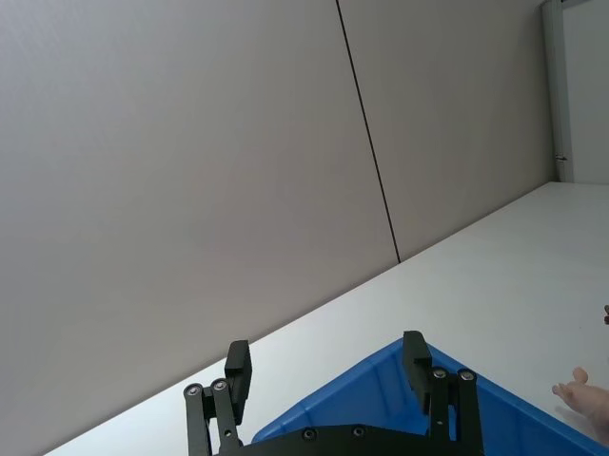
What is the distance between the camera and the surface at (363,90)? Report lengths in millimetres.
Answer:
572 millimetres
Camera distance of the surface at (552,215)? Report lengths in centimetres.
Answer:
66.1 centimetres
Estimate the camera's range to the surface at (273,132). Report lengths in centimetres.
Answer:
51.8 centimetres
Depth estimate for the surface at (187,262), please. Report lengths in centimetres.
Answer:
48.8 centimetres
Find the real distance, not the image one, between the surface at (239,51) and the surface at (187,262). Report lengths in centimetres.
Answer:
28.1 centimetres
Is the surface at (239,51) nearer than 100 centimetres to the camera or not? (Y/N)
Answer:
Y
